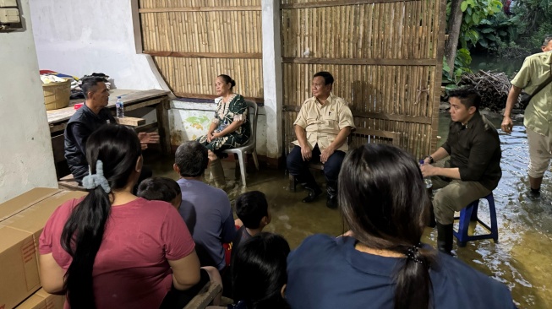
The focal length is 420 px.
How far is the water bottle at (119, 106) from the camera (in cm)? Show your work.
Endpoints: (119, 96), (120, 117)
Real span: about 25.0 cm
Apparent span = sqrt((120 - 119)^2 + (117 - 96)^2) = 21 px
Depth = focal length * real span / apparent span = 420 * 25.0 / 21 = 500.0 cm
